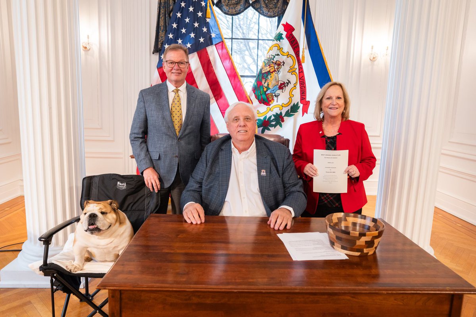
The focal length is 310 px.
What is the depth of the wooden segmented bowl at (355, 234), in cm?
135.4
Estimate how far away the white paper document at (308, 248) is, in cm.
139.9
